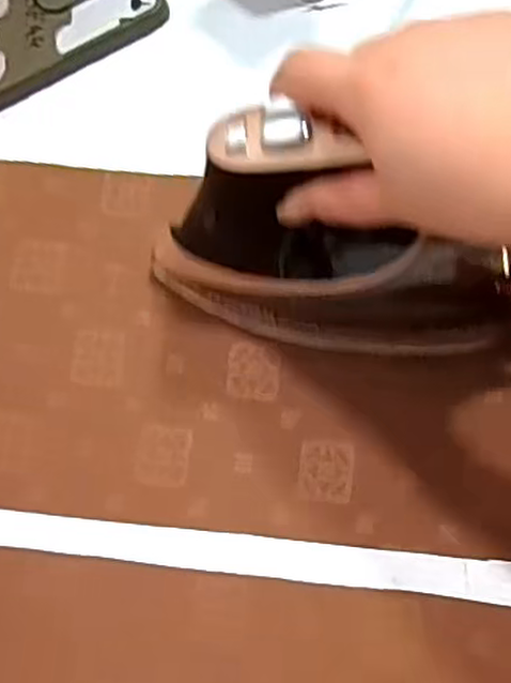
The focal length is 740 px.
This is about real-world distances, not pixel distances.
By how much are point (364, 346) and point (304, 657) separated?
174mm

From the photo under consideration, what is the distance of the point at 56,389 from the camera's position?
44.3 cm

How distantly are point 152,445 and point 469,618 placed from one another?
19.7 centimetres

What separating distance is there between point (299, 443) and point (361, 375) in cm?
5.2

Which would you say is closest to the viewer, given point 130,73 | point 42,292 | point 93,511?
point 93,511

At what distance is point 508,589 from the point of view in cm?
35.9

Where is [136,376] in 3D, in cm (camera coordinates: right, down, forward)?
(-6.5, 2.3, 43.7)

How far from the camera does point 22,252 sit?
48.1cm

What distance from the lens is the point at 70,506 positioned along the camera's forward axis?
42.0 centimetres

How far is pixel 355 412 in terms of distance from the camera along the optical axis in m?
0.407

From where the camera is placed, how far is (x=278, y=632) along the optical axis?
38.0cm

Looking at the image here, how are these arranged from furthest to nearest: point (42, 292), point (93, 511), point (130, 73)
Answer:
1. point (130, 73)
2. point (42, 292)
3. point (93, 511)

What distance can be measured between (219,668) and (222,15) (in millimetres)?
410

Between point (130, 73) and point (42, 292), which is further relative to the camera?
point (130, 73)

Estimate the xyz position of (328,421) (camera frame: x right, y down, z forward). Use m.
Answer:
(0.042, 0.046, 0.408)

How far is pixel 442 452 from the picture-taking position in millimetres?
391

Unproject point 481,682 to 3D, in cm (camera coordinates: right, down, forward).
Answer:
(11.4, 17.3, 34.3)

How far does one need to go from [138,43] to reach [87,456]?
0.276m

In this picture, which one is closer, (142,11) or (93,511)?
(93,511)

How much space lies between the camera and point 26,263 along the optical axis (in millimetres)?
479

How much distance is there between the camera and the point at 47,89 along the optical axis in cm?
52.2

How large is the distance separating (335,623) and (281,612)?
0.030 m
